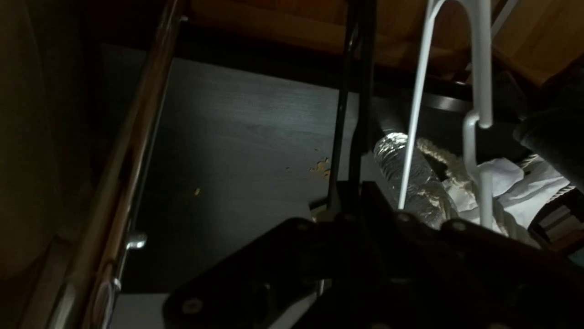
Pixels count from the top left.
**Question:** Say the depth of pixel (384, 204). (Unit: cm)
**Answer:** 14.2 centimeters.

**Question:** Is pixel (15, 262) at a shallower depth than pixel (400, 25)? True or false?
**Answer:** True.

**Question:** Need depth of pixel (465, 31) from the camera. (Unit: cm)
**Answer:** 91.0 centimeters.

